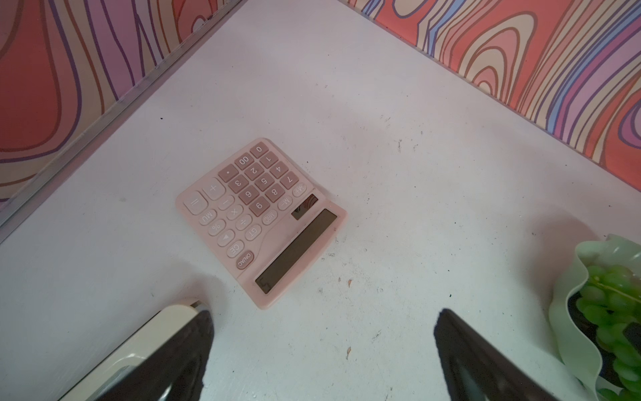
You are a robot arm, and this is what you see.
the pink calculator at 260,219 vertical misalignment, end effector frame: Down: 3.5 cm
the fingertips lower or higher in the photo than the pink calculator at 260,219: Lower
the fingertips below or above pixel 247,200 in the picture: Below
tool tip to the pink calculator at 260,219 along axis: 13.7 cm
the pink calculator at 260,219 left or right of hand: Left
